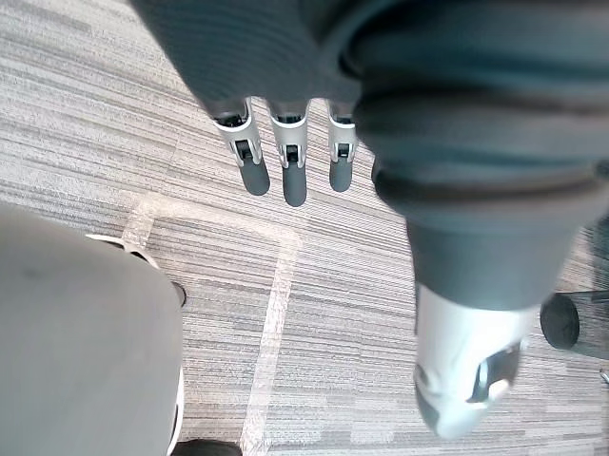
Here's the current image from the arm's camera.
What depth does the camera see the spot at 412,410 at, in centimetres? 64.7 centimetres
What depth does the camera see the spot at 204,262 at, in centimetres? 51.6 centimetres
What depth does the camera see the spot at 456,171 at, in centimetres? 5.0 centimetres
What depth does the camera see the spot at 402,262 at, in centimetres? 68.3 centimetres
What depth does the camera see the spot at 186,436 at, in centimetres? 47.7 centimetres
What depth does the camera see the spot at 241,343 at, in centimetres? 52.5 centimetres
